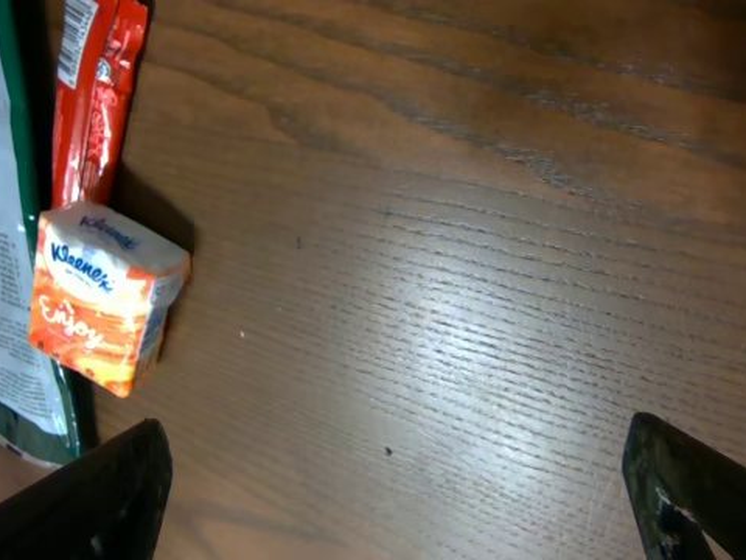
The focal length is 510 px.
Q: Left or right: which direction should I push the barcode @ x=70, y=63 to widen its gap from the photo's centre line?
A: left
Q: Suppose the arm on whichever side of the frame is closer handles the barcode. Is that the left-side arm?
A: yes
